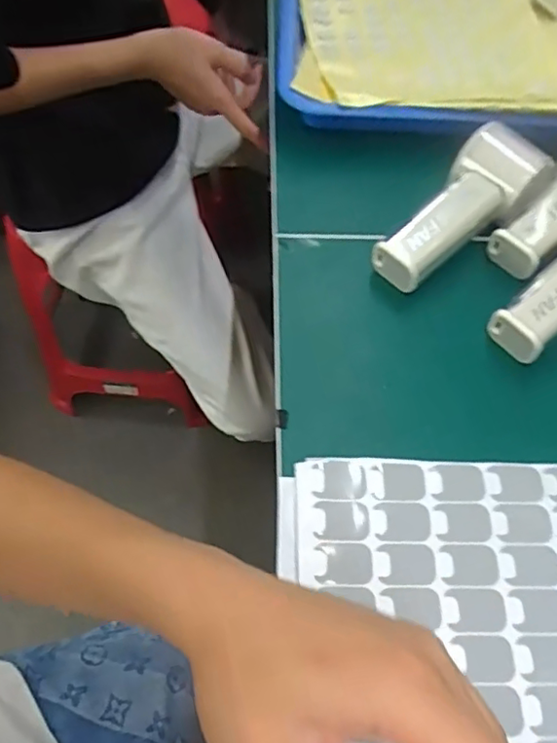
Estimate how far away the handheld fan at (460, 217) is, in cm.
44.8
